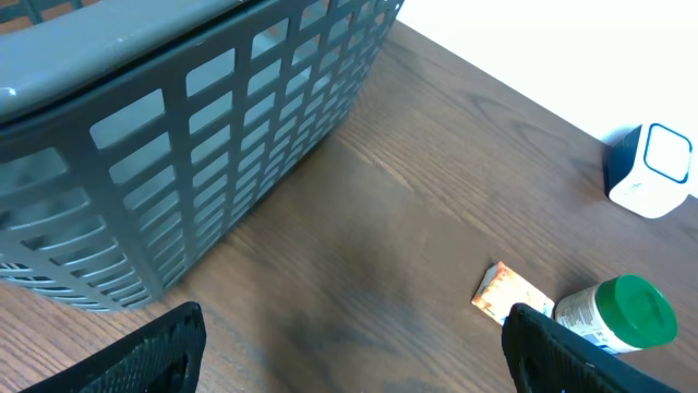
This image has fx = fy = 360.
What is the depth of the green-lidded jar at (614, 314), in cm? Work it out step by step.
Real size ≈ 6.6 cm
Edge pixels: (606, 281), (623, 351)
Size in pixels = sqrt((623 - 606)^2 + (351 - 281)^2) = 72 px
Distance from the camera = focal length * real size / size in pixels = 360 * 6.6 / 72 = 33.0 cm
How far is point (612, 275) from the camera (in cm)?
45.7
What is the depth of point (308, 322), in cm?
32.3
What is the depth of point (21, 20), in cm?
32.3
